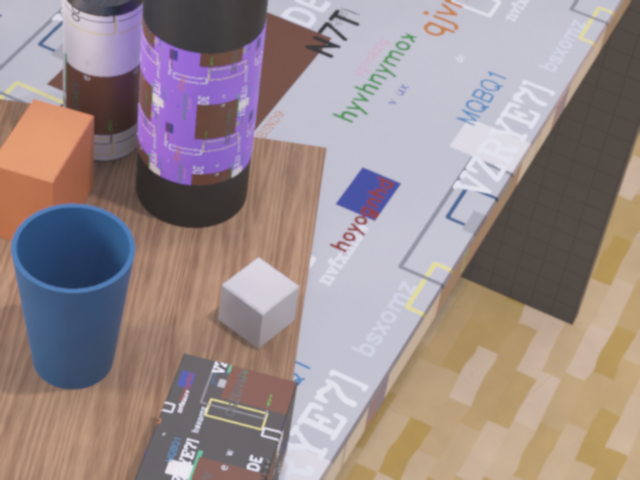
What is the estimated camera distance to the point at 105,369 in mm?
985

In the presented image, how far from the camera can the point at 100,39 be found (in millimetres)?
1040

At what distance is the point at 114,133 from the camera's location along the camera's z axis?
3.609ft

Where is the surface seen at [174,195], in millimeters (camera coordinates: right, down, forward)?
(-95, -29, 1067)

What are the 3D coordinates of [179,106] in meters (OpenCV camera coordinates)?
(-0.087, -0.082, 1.012)

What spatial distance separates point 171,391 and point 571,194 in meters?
1.02

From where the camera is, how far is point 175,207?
1.07 meters

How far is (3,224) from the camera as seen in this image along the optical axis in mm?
1052

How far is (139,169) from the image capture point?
1.08m

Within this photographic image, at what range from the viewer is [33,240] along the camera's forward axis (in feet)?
3.12

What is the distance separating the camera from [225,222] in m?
1.09

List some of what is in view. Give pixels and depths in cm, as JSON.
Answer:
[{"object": "cup", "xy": [73, 317], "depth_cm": 92.4}]

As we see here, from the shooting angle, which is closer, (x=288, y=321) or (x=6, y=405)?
(x=6, y=405)

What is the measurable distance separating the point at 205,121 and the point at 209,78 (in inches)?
1.38

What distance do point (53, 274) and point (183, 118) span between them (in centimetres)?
12.8

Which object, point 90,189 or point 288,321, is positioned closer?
point 288,321

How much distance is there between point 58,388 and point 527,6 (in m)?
0.53
